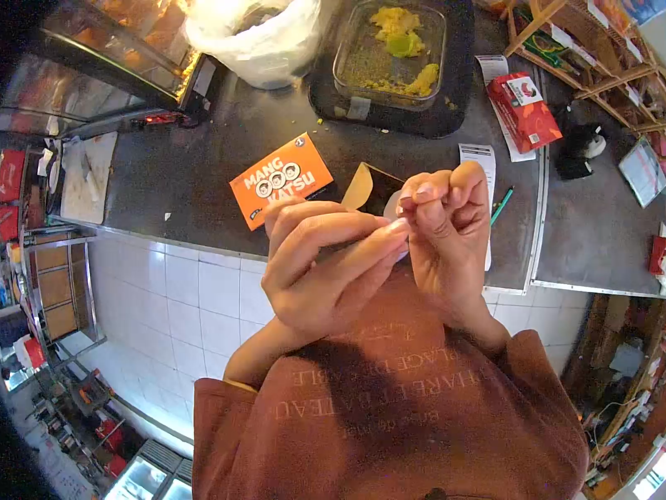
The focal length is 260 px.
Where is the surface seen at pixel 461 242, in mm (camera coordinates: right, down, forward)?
(80, -4, 146)

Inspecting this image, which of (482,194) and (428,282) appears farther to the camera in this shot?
(428,282)

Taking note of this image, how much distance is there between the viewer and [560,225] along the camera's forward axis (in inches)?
16.83

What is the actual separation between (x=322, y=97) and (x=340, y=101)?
0.130 ft

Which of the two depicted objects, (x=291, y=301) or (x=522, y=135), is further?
(x=522, y=135)

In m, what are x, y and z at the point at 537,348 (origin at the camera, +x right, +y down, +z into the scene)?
(0.242, 0.122, 0.220)

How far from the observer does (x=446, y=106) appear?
433mm

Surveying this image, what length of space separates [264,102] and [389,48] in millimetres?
292

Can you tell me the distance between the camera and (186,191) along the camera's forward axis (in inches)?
19.55

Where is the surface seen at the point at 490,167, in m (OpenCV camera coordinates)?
(0.308, -0.167, 0.421)

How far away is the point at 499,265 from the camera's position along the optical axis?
1.526 feet

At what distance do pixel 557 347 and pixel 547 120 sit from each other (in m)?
1.628

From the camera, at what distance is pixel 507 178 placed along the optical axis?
0.441 meters

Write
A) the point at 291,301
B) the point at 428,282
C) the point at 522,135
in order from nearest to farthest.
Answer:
the point at 291,301 < the point at 428,282 < the point at 522,135

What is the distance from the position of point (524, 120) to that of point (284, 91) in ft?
1.682

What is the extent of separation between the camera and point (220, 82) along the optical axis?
1.469 ft

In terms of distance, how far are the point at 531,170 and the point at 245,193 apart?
1.997 feet

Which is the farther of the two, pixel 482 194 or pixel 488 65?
pixel 488 65

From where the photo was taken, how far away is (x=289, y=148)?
1.413 feet

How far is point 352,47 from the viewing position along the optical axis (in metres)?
0.430

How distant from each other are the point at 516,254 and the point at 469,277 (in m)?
0.425

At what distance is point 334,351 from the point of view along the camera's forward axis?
0.737 feet

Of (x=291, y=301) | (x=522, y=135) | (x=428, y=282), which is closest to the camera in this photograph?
(x=291, y=301)
